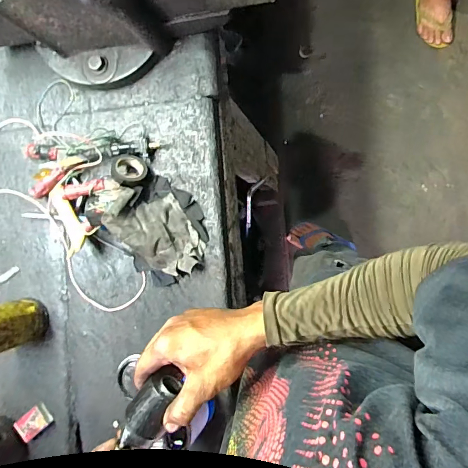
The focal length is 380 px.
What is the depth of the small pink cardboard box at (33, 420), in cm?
64.2
